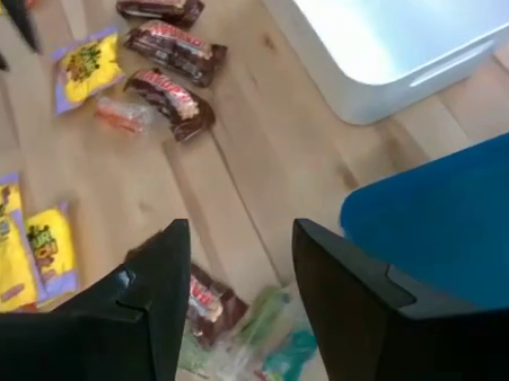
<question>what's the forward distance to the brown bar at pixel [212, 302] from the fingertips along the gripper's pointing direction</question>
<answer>Approx. 12.3 cm.</answer>
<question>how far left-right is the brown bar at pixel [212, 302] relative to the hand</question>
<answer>About 1.4 cm left.</answer>
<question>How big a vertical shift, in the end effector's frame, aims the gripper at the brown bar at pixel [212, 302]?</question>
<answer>Approximately 12.6 cm down.</answer>
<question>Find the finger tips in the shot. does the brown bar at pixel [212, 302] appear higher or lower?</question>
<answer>In the shot, the brown bar at pixel [212, 302] appears lower than the finger tips.</answer>
